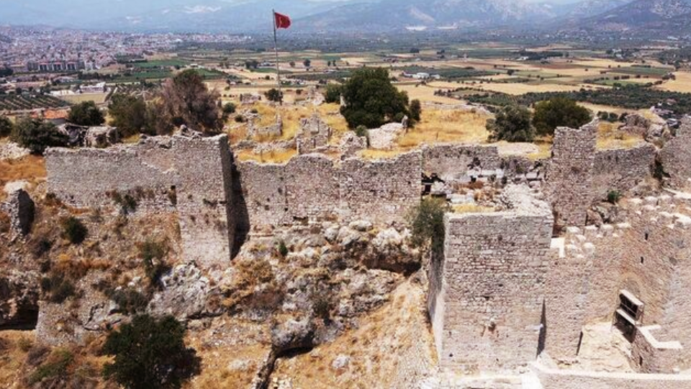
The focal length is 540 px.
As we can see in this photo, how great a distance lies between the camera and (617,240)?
16.1 meters

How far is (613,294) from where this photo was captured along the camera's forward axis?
54.2ft

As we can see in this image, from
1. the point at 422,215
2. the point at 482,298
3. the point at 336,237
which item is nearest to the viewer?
the point at 482,298

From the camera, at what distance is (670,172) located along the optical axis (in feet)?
70.7

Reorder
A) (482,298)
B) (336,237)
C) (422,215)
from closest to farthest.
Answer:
(482,298), (422,215), (336,237)

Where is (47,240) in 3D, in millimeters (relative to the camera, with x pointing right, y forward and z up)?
(-13200, 23984, -2027)

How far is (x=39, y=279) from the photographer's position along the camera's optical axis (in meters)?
23.5

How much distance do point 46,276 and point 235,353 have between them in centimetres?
940

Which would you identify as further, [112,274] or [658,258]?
[112,274]

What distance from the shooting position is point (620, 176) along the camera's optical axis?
21.3 metres

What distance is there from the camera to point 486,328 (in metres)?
15.0

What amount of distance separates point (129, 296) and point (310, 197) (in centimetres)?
858

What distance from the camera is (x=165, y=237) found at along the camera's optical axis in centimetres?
2302

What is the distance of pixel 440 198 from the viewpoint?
20.7 meters

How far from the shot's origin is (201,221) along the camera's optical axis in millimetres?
21719

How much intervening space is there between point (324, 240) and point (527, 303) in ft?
29.1

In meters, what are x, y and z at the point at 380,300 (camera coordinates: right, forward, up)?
(1.33, 20.64, -4.02)

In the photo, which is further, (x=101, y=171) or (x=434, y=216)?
(x=101, y=171)

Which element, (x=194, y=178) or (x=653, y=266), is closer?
(x=653, y=266)

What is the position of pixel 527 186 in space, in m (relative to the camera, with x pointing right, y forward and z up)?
(6.67, 19.77, 0.30)

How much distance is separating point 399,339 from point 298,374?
4447mm

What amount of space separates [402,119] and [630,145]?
14.6m

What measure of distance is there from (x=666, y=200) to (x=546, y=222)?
5.03 meters
